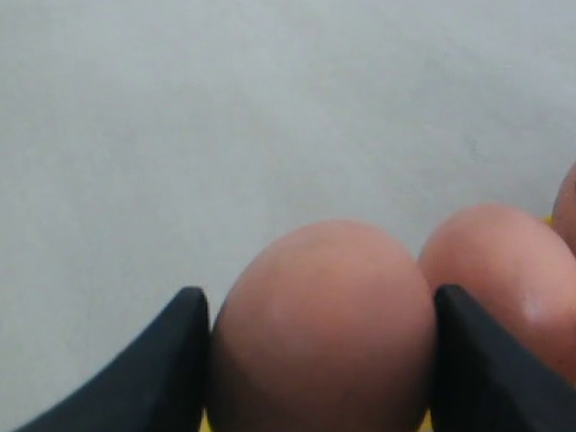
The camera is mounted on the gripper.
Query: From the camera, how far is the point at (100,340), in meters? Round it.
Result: About 0.22 m
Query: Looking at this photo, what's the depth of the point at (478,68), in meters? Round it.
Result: About 0.32 m
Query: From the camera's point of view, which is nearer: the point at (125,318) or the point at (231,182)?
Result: The point at (125,318)
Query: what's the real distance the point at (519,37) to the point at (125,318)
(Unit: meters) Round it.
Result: About 0.27 m
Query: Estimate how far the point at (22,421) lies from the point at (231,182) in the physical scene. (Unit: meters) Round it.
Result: About 0.12 m
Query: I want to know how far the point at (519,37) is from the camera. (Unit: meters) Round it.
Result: About 0.35 m
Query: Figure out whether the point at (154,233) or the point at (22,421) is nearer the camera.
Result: The point at (22,421)
